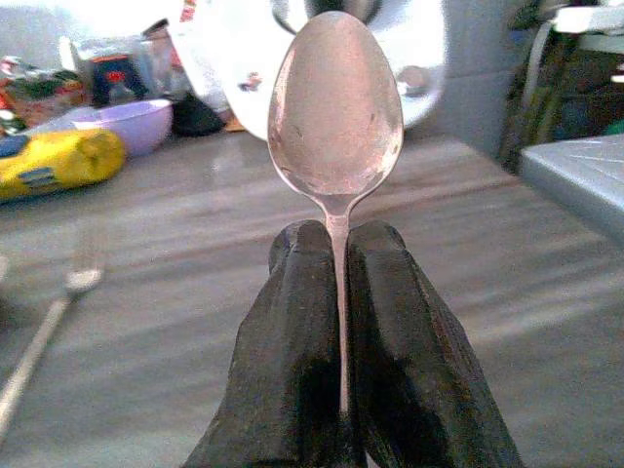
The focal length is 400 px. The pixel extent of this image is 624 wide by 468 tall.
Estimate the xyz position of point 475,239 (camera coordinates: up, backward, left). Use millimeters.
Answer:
(-8, -274, -114)

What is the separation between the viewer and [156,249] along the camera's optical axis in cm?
32.0

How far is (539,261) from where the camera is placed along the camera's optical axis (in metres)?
0.243

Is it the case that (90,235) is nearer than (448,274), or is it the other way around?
(448,274)

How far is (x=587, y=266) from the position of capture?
23.2 centimetres

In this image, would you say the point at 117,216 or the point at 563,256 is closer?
the point at 563,256

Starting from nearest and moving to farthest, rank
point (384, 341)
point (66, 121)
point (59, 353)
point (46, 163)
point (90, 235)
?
1. point (384, 341)
2. point (59, 353)
3. point (90, 235)
4. point (46, 163)
5. point (66, 121)

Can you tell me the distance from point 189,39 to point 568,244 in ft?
1.950

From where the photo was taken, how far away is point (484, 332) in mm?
199

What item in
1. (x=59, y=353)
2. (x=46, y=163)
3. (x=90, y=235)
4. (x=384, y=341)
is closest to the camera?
(x=384, y=341)

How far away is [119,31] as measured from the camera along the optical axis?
0.669 metres

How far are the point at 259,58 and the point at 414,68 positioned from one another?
0.618 ft

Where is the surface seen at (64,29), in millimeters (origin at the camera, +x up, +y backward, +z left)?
(335, -672, 417)

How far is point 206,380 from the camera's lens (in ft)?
0.640

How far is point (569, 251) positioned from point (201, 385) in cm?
23.2

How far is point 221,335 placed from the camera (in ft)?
0.729

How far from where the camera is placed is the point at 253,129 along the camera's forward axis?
47.4 cm

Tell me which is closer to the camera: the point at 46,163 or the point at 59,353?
the point at 59,353

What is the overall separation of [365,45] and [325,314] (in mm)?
94

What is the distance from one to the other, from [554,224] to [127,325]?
0.292 m

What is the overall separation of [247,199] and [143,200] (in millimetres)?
120

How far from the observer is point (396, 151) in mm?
122

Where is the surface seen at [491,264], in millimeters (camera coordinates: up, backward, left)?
(-23, -246, -113)
